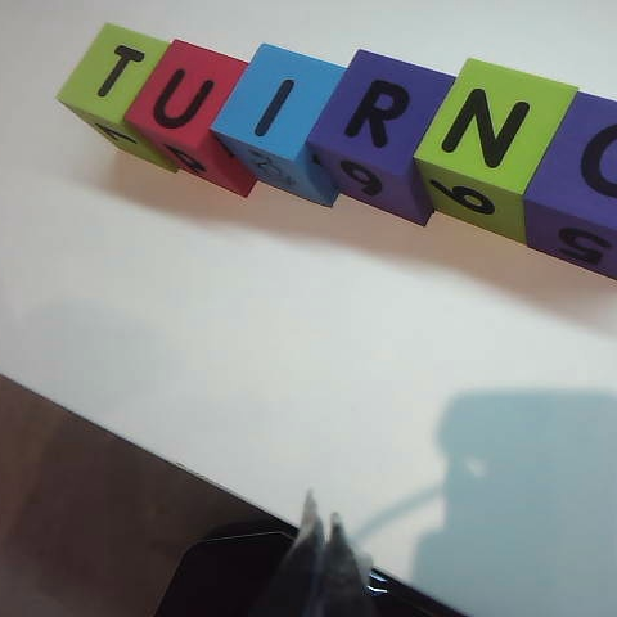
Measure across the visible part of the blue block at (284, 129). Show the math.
True size ≈ 6.6 cm
Edge pixels: (267, 183), (309, 57)
Apparent size = √((309 - 267)² + (183 - 57)²) = 133 px
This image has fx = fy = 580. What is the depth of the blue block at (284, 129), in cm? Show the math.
Distance = focal length × true size / apparent size = 580 × 6.6 / 133 = 28.8 cm
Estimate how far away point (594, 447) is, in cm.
23.9
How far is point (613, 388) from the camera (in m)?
0.243
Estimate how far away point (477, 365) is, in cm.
26.1
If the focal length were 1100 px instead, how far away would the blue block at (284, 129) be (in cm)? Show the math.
Distance = focal length × true size / apparent size = 1100 × 6.6 / 133 = 54.6 cm
